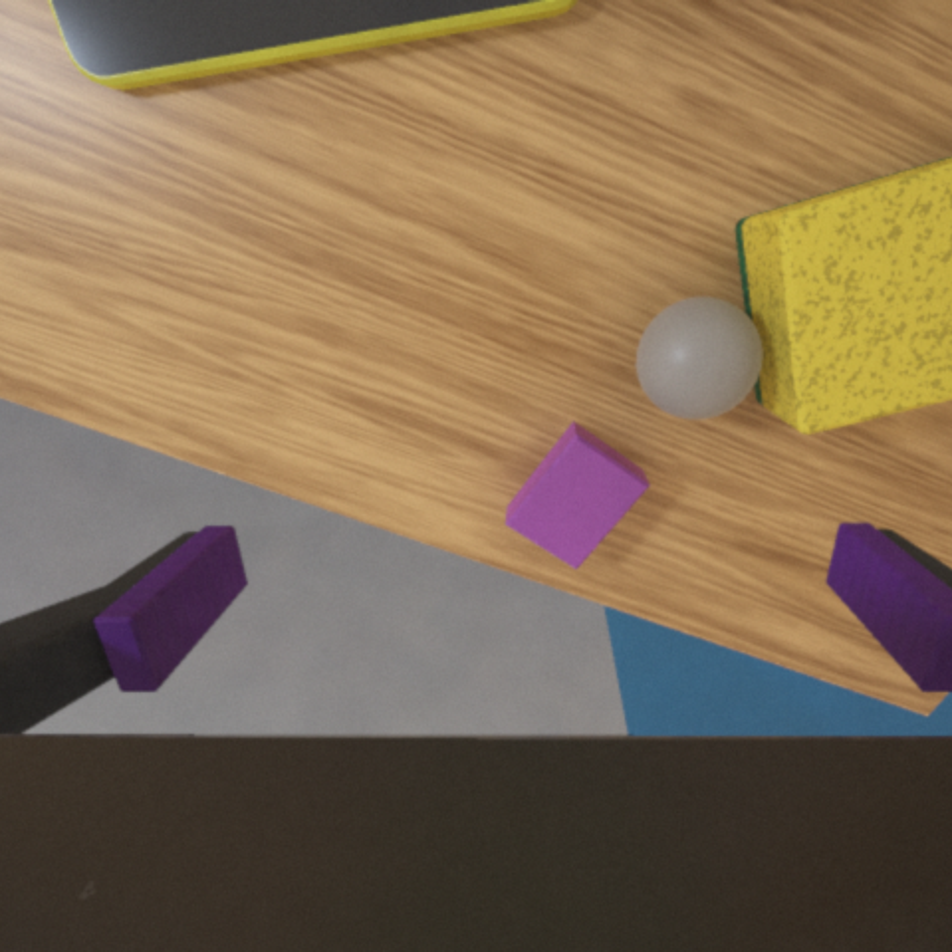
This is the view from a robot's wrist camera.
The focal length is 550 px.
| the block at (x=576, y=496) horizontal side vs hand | right |
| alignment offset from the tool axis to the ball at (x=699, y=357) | 5 centimetres right, 2 centimetres up |
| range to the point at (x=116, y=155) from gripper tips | 20 centimetres |
